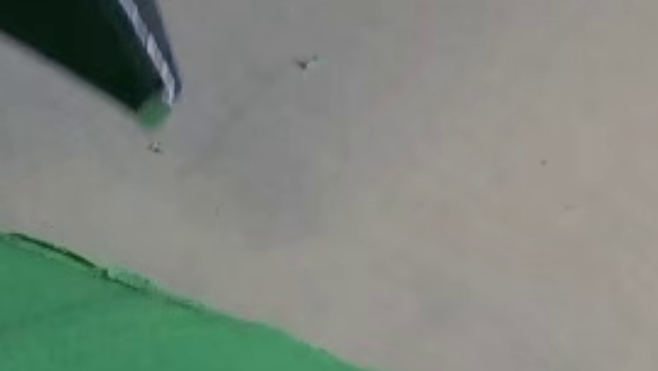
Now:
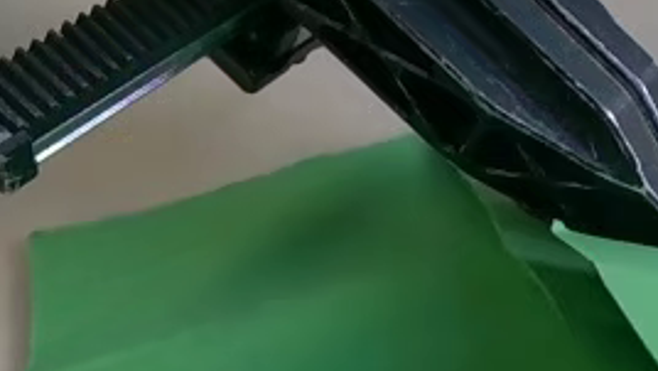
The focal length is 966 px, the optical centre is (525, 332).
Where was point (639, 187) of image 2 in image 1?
moved
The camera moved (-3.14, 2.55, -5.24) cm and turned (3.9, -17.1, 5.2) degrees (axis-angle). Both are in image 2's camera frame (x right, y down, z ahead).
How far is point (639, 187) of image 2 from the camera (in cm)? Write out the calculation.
Same point in image 1: it moved, so can't triangulate
Depth by eye: about 13.1 cm
